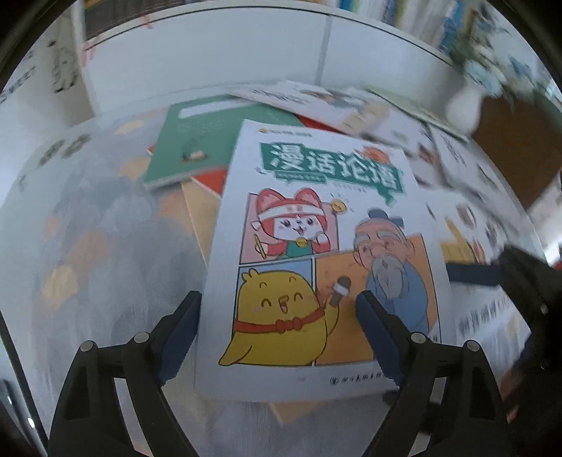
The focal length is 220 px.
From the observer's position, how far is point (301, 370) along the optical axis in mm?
100

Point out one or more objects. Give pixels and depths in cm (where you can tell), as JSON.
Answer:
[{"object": "comic book", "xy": [315, 252], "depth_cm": 13.5}, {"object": "counter", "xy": [87, 246]}, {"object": "vase", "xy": [461, 107]}, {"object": "notebook", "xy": [196, 147], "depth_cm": 18.4}]

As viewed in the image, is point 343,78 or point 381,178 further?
point 343,78

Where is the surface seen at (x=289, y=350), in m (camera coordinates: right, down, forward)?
(0.006, 0.063, 0.105)

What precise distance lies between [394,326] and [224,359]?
3.43 inches

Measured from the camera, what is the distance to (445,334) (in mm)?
108

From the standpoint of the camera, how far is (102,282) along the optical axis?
11.2 centimetres

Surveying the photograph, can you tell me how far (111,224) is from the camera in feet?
0.468

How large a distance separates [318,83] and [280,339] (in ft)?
1.549

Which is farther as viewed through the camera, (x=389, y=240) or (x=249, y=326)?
(x=389, y=240)

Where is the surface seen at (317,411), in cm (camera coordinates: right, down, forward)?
(2.3, 10.1, 9.0)

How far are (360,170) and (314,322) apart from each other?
0.467 feet

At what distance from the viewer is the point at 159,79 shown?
0.291m

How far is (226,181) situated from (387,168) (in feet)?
0.521

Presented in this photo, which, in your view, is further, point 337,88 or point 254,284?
point 337,88

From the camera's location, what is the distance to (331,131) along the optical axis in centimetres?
21.5

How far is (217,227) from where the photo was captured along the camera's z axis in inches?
5.49

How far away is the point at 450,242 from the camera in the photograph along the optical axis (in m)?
0.153
